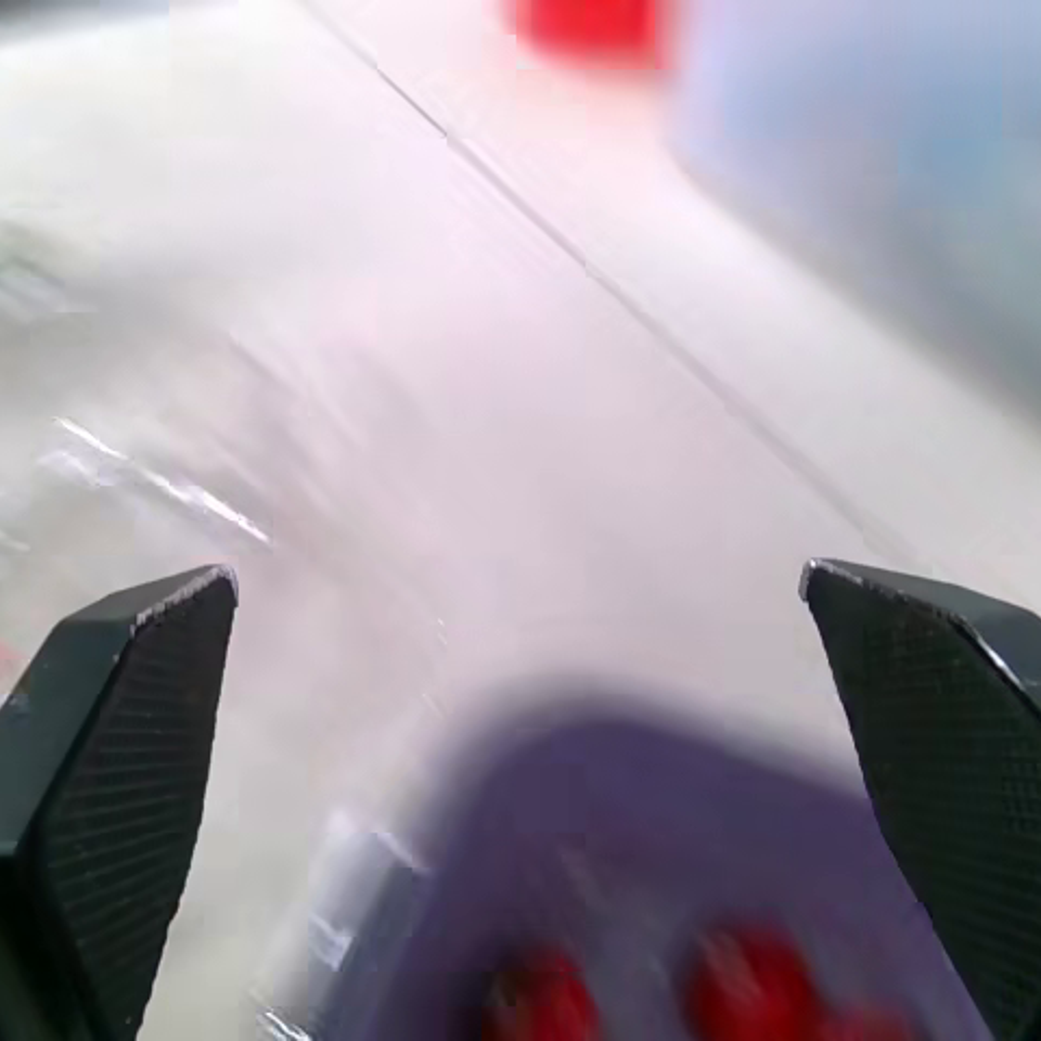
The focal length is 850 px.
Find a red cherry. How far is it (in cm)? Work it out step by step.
Location: (747, 992)
Opposite edges: (686, 983), (812, 983)
Size in pixels = 812 - 686 = 126 px
Physical size ≈ 3.1 cm
Distance = focal length × physical size / size in pixels = 850 × 3.1 / 126 = 20.9 cm
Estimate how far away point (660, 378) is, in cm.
38.3
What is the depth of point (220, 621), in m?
0.10
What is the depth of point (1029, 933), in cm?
6.4
